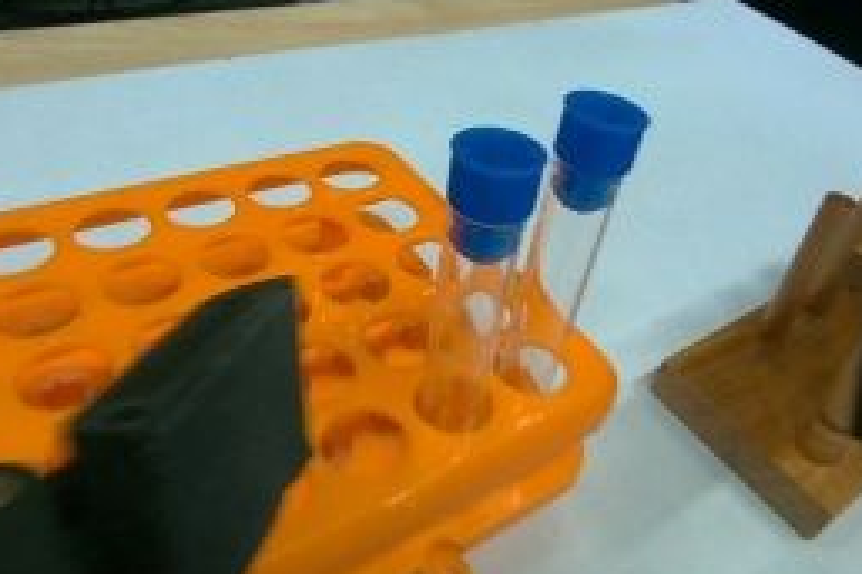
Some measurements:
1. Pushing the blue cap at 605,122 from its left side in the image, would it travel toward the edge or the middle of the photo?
The edge.
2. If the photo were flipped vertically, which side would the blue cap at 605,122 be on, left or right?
Right.
